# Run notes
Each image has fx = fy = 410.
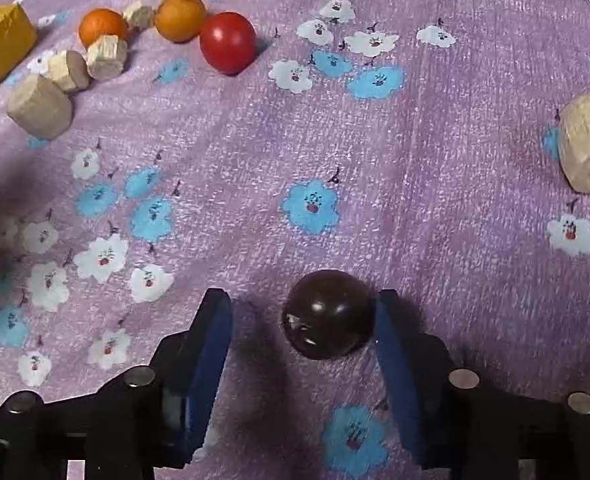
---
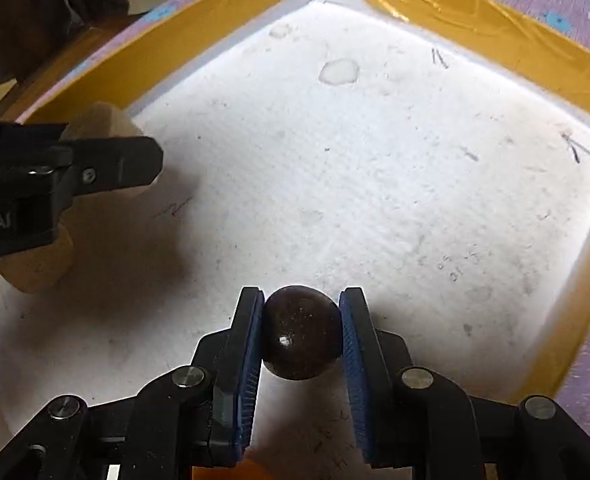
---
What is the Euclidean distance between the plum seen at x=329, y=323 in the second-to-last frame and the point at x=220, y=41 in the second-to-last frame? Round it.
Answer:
Around 14 centimeters, point to point.
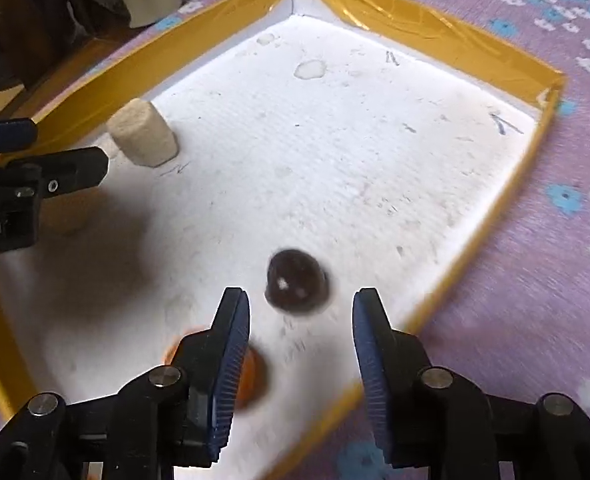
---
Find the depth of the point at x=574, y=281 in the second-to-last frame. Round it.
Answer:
13 centimeters or so.
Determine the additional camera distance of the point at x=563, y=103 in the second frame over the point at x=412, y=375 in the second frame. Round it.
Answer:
It's 9 centimeters farther away.
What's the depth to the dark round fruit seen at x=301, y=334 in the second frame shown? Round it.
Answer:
I'd estimate 11 centimeters.
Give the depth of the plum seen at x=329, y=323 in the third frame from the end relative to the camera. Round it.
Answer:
I'd say 11 centimeters.
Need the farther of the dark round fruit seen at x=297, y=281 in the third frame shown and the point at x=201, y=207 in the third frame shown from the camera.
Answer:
the point at x=201, y=207 in the third frame shown
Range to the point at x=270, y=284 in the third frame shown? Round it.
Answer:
17 centimeters from the camera.
